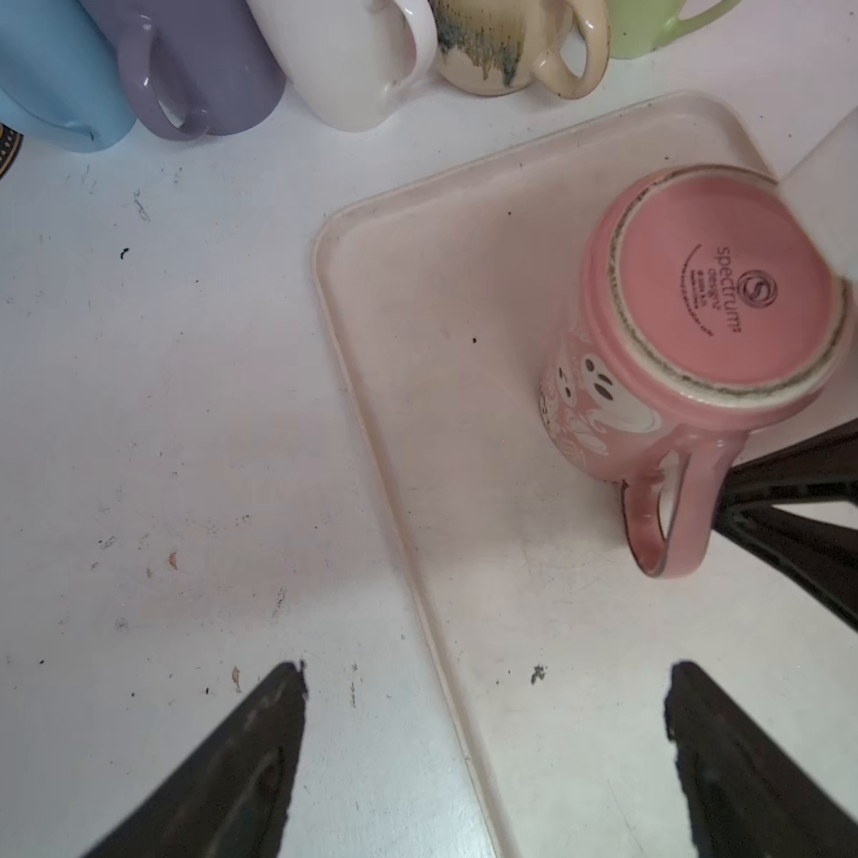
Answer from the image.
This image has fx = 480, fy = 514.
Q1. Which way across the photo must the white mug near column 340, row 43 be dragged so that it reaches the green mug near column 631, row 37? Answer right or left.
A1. right

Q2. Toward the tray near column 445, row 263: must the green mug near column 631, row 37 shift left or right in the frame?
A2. left

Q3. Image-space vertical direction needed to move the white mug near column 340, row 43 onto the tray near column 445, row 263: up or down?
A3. down

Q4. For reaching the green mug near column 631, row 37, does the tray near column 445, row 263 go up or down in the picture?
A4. up

